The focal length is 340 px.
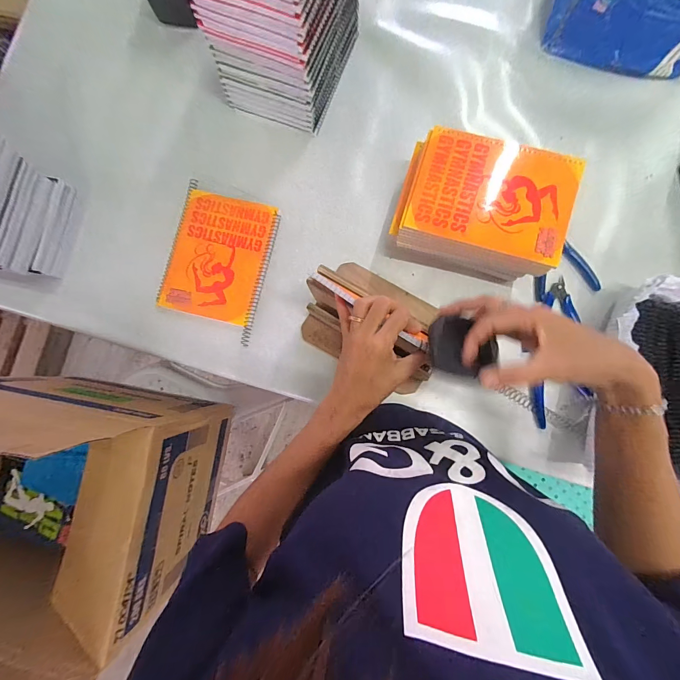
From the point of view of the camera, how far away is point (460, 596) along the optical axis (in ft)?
0.644

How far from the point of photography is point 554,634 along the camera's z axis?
18.1cm

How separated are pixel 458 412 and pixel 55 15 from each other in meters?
0.953

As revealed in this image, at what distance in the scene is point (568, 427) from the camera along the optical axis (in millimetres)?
458

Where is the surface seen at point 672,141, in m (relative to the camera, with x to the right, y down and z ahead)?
(0.499, -0.299, 0.506)

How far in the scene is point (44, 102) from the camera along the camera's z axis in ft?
1.868

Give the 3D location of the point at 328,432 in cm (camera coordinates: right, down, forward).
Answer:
(-1.3, 9.9, 36.1)

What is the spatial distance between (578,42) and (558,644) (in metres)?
0.715

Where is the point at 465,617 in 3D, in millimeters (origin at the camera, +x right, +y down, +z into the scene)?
(69, 153, 185)

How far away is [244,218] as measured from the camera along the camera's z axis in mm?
527

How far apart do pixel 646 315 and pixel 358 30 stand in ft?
1.991

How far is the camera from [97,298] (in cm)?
53.4

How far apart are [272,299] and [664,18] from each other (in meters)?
0.619

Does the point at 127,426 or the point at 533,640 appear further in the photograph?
the point at 127,426

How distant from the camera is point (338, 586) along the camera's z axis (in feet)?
0.633

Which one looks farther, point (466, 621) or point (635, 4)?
point (635, 4)

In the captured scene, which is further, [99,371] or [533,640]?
[99,371]

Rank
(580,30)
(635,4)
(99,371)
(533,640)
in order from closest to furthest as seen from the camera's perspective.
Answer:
1. (533,640)
2. (635,4)
3. (580,30)
4. (99,371)

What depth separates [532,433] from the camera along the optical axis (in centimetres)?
48.2

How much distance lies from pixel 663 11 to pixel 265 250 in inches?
23.23

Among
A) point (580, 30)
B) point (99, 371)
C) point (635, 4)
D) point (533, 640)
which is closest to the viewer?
point (533, 640)

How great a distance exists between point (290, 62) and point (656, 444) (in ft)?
1.869

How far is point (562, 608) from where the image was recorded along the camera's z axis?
19.3 centimetres
